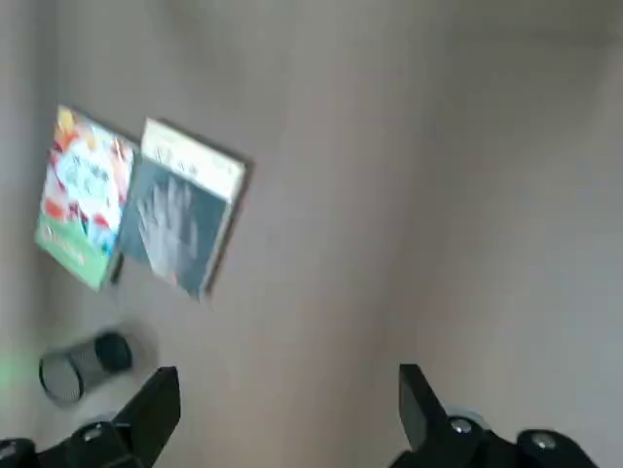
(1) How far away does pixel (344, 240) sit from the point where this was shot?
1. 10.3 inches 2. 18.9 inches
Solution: 2
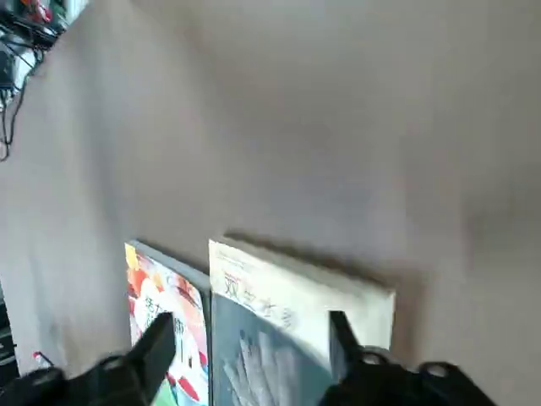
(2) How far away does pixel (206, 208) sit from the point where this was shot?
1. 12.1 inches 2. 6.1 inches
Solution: 1
